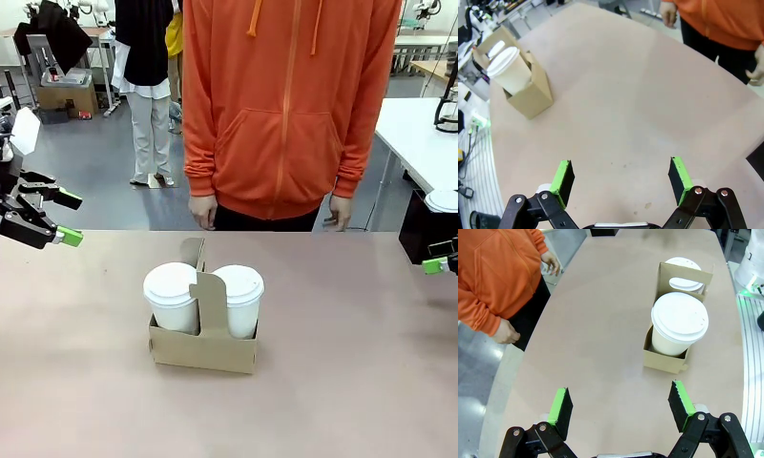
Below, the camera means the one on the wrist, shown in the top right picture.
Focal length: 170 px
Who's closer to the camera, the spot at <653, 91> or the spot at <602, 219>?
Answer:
Of the spot at <602, 219> and the spot at <653, 91>, the one nearer the lens is the spot at <602, 219>.
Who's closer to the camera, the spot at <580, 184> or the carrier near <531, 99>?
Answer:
Of the carrier near <531, 99> and the spot at <580, 184>, the one nearer the lens is the spot at <580, 184>.
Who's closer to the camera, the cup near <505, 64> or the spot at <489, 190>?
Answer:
Of the spot at <489, 190> and the cup near <505, 64>, the one nearer the lens is the cup near <505, 64>.
